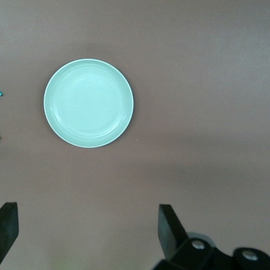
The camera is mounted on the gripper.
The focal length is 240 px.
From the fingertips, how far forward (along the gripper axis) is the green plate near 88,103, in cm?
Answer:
Roughly 39.6 cm
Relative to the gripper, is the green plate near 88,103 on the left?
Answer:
Yes
